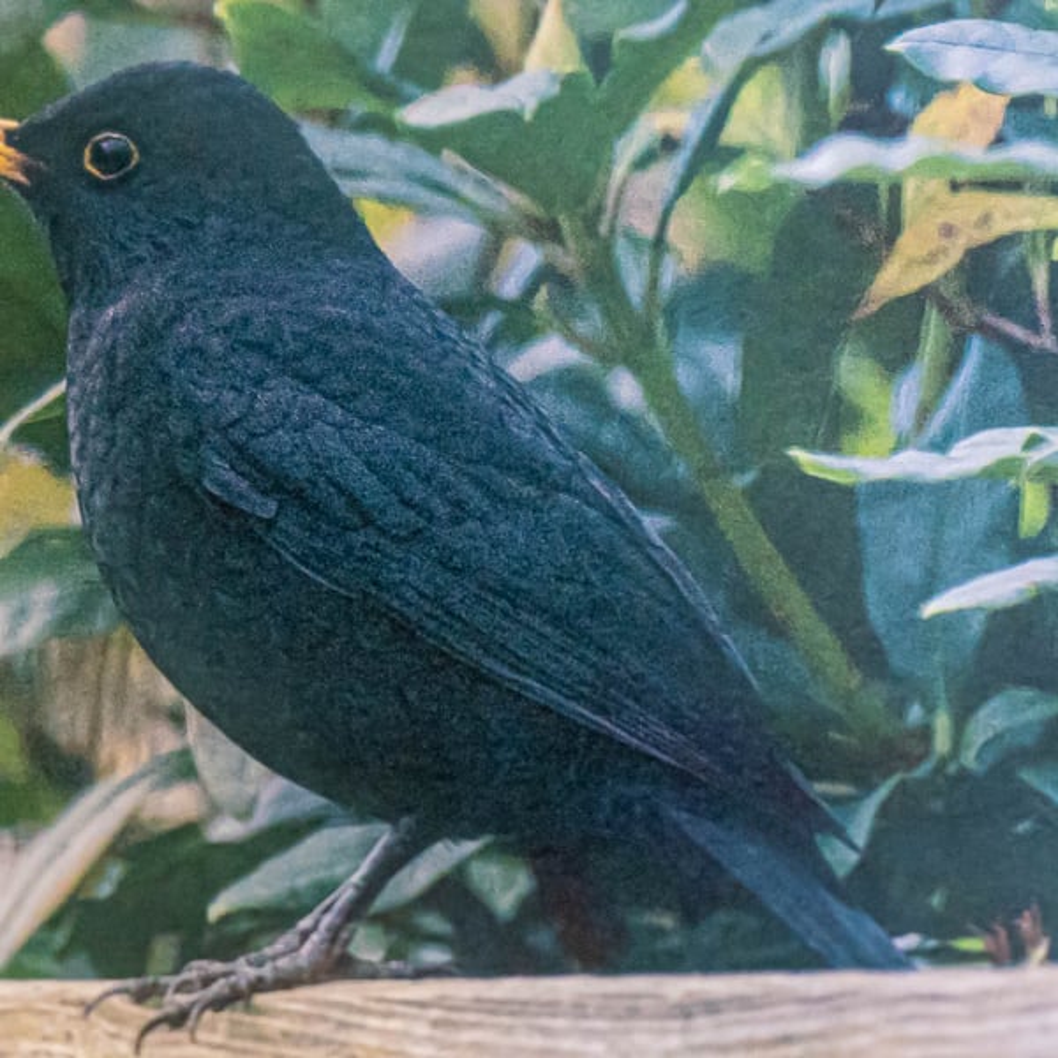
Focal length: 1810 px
<question>In this image, is the plant stem at (725,494) over 5.3 inches away from the camera?</question>
<answer>yes</answer>
<question>From the viewpoint of this shot, is the surface at (662,789) under 7 inches away?</question>
<answer>no</answer>
<question>How far from the camera would you say the green leaf at (942,529) is in inches? Roughly is fine. Use a full sentence.</question>
<answer>The camera is separated from the green leaf at (942,529) by 12 inches.</answer>
<question>Estimate the camera's range to the surface at (510,454). Measure in inches. Roughly is fine. Use a full sentence.</question>
<answer>Seen from the camera, the surface at (510,454) lies at a depth of 12 inches.</answer>
